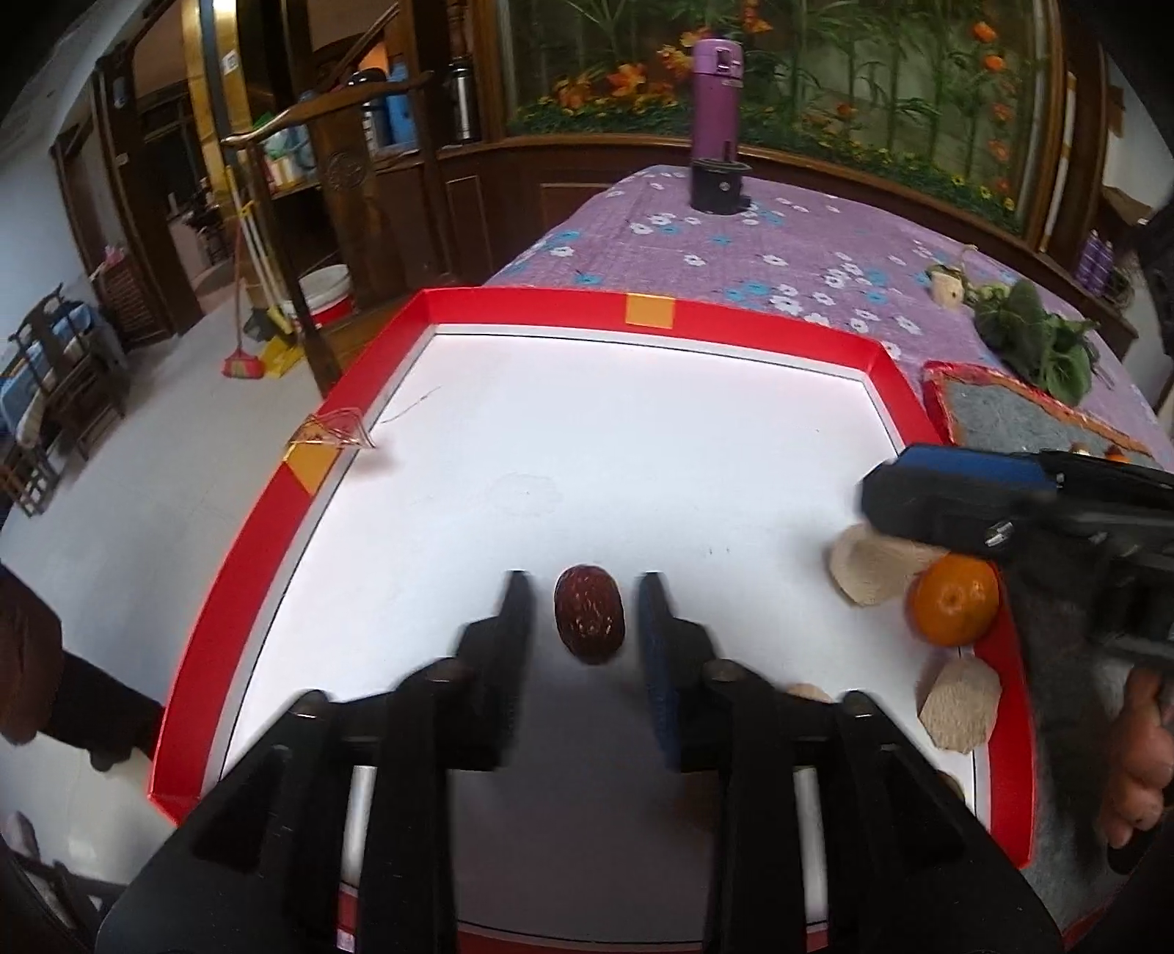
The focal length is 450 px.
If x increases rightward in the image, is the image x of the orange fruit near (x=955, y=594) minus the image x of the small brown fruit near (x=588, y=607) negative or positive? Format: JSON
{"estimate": "positive"}

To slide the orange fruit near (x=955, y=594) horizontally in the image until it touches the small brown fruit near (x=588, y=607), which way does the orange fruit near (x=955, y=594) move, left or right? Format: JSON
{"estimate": "left"}

